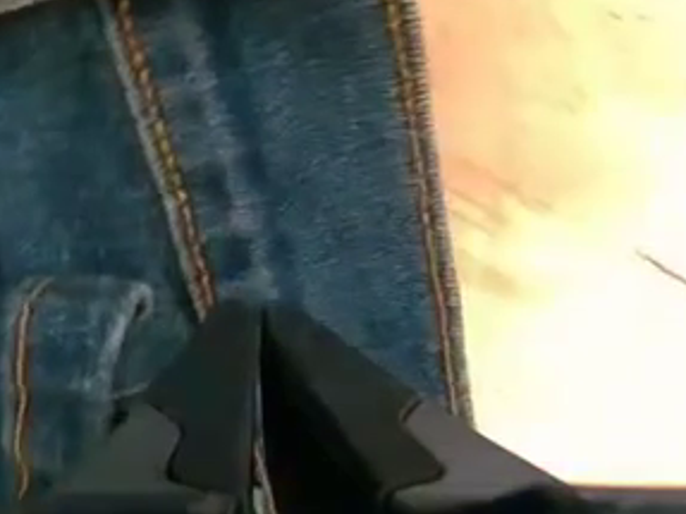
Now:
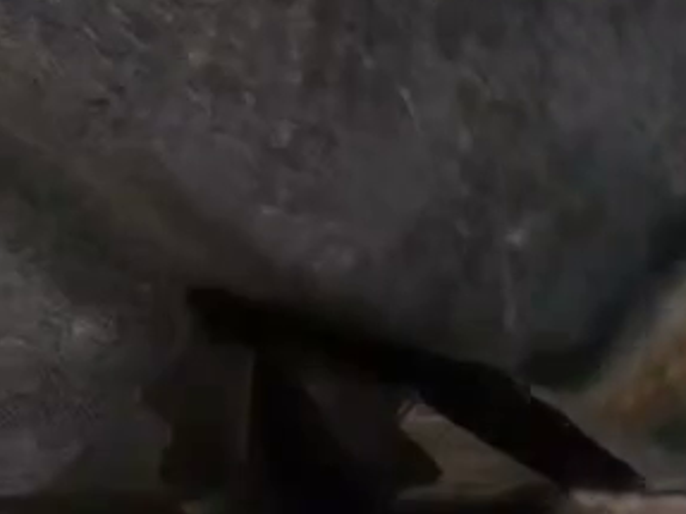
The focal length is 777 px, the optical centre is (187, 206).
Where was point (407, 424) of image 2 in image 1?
on the gripper
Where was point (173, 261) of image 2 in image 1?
out of view
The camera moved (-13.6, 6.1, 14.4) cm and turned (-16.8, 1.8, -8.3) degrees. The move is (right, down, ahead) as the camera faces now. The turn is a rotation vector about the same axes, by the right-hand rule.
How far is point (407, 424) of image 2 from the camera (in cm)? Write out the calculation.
In image 1: it moves with the camera, so can't triangulate
Depth by eye ≈ 6.8 cm
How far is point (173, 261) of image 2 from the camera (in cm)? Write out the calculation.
In image 1: out of view, so can't triangulate
Depth by eye ≈ 9.9 cm
